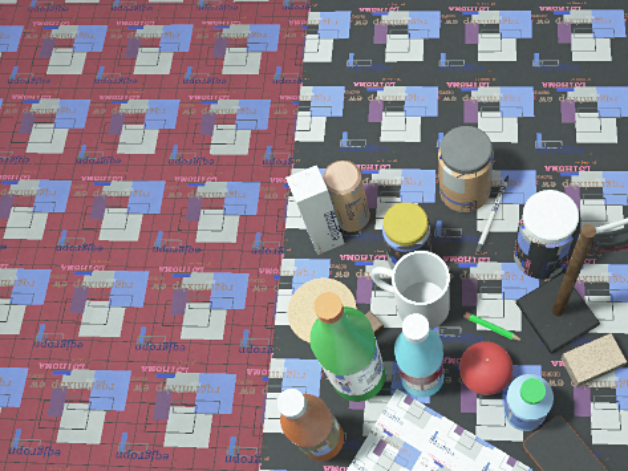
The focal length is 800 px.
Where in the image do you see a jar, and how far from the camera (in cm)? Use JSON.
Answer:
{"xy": [546, 234], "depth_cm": 100.5}

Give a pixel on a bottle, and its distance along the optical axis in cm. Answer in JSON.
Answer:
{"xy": [310, 425], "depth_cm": 92.8}

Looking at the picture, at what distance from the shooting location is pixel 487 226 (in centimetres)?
116.7

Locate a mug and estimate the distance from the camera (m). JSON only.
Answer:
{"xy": [418, 285], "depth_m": 1.151}

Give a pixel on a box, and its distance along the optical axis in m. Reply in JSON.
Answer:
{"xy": [594, 360], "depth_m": 1.044}

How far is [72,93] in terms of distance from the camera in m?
2.173

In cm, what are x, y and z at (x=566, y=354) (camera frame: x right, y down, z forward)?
(34.1, 16.2, 105.3)

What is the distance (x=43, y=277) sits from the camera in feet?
6.441

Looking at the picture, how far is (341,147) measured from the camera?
4.162 feet

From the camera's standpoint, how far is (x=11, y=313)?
1.938 metres

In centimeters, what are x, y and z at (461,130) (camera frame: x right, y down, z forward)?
(20.4, -14.6, 109.6)

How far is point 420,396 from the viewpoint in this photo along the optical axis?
3.549ft

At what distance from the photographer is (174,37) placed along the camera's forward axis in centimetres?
219.9

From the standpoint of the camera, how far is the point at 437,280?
3.690 ft
